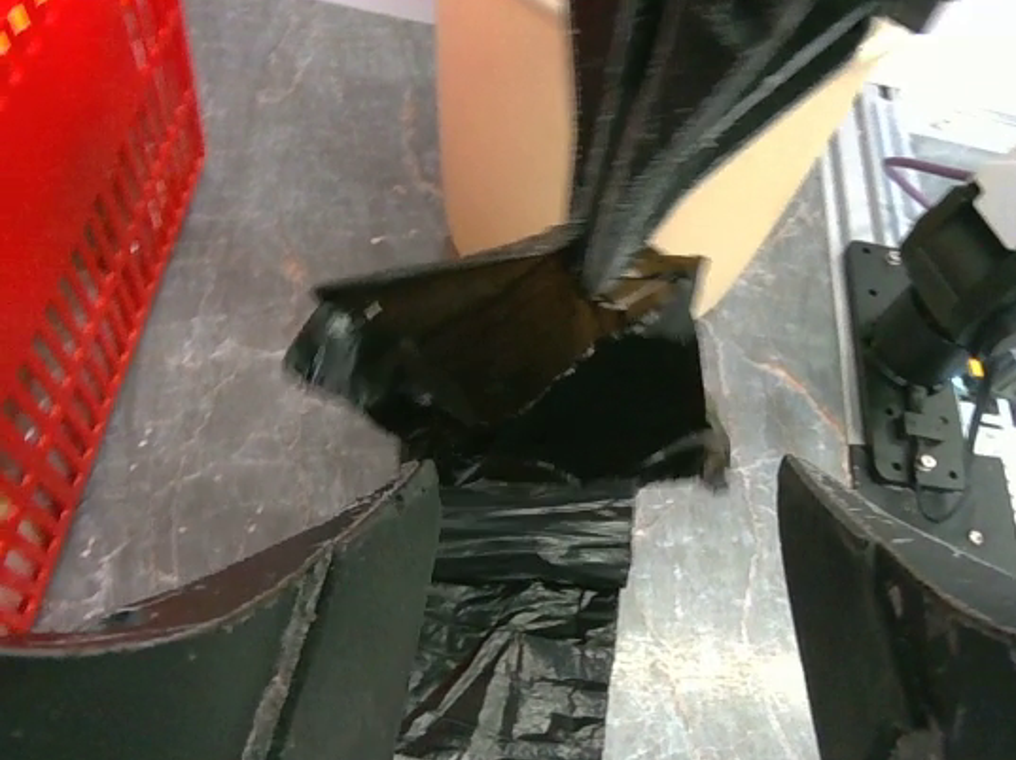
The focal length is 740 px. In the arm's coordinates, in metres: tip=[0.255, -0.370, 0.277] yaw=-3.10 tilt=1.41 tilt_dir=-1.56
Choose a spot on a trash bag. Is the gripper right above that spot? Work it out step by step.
Trash bag: pixel (549, 401)
Where the gripper would land: (529, 692)
Error right in the image ≈ -0.012 m (measured in the arm's xy plane; from this camera angle, the point appears right of the landing spot)
Error up in the image ≈ 0.022 m
Image right, in the arm's axes = (cos(yaw), sin(yaw)) = (cos(-3.10), sin(-3.10)) = (-0.999, -0.042)
Image up, in the arm's axes = (-sin(yaw), cos(yaw)) = (0.042, -0.999)
Move = error right × image right + error up × image up = -0.012 × (-0.999, -0.042) + 0.022 × (0.042, -0.999) = (0.013, -0.021) m
New position = tip + move = (0.255, -0.370) + (0.013, -0.021) = (0.268, -0.391) m
Distance to move = √(0.013² + (-0.021)²) = 0.025 m
Lined up (within 0.02 m)? 0.025 ≥ 0.02, so no
